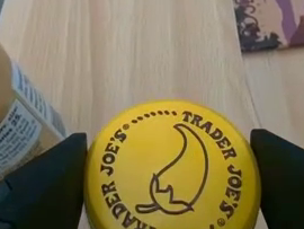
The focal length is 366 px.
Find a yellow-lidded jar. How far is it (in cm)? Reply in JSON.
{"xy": [171, 189], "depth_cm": 9.3}
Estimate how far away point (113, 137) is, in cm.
10.3
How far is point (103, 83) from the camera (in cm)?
25.3
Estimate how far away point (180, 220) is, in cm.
8.9
